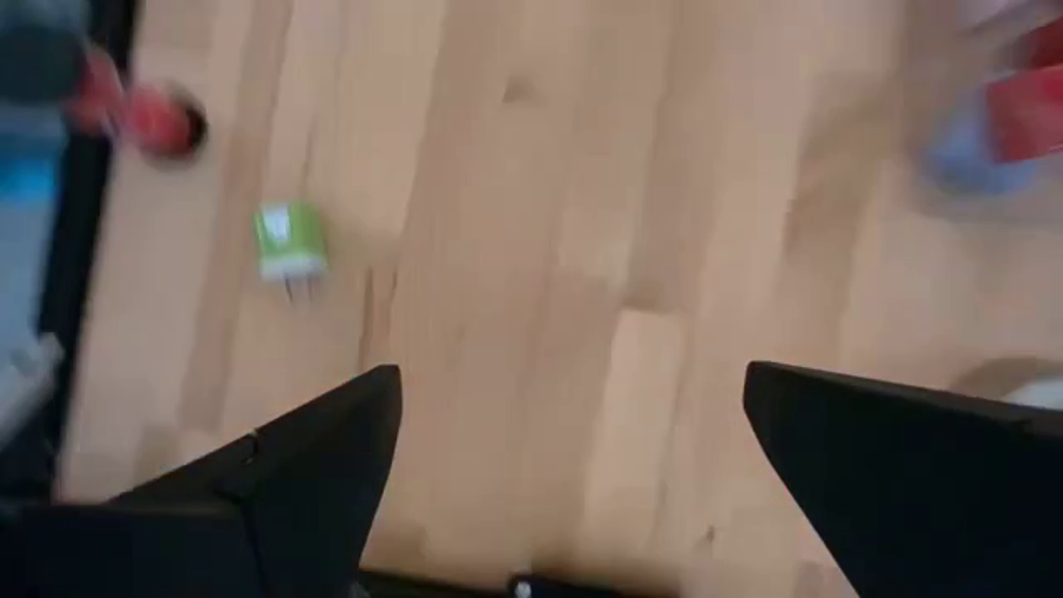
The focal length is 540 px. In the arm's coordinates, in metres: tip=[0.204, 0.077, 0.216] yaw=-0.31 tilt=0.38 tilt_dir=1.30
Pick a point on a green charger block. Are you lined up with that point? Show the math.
Green charger block: at (289, 233)
Going straight down, the gripper lands at: (552, 331)
Gap right in the picture ≈ -0.150 m
Gap up in the picture ≈ 0.056 m
Picture right, in the arm's axes = (cos(yaw), sin(yaw)) = (cos(-0.31), sin(-0.31)) = (0.952, -0.305)
Picture up, in the arm's axes = (-sin(yaw), cos(yaw)) = (0.305, 0.952)
Move = gap right × picture right + gap up × picture up = -0.150 × (0.952, -0.305) + 0.056 × (0.305, 0.952) = (-0.126, 0.099) m
New position = tip + move = (0.204, 0.077) + (-0.126, 0.099) = (0.078, 0.176) m
Distance to move = √((-0.126)² + 0.099²) = 0.160 m
Lined up (within 0.02 m)? 0.160 ≥ 0.02, so no
